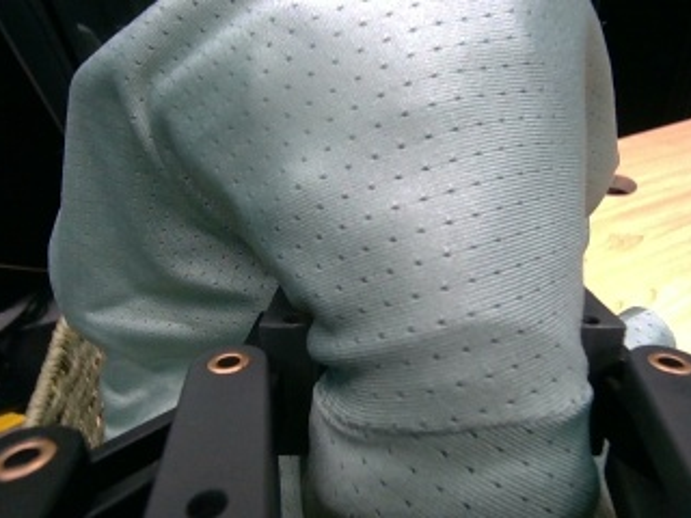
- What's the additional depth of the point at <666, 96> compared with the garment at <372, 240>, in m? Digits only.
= 1.187
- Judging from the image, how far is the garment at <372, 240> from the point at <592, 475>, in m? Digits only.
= 0.050
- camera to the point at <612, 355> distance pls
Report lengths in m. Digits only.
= 0.076
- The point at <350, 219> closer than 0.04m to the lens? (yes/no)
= No
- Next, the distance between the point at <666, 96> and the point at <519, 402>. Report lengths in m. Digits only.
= 1.556
